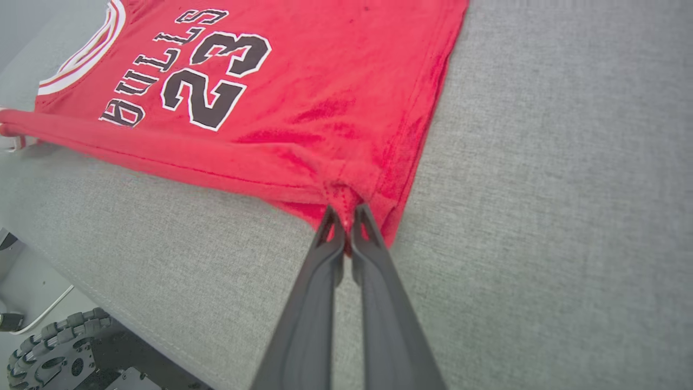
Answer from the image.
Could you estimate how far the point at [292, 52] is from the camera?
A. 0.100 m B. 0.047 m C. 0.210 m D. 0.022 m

C

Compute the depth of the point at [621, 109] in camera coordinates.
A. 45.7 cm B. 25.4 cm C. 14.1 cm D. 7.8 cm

C

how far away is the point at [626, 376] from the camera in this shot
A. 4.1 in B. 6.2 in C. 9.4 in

A

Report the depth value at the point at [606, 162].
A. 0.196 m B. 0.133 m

B

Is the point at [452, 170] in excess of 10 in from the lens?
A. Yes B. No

B

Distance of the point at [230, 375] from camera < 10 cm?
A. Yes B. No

B

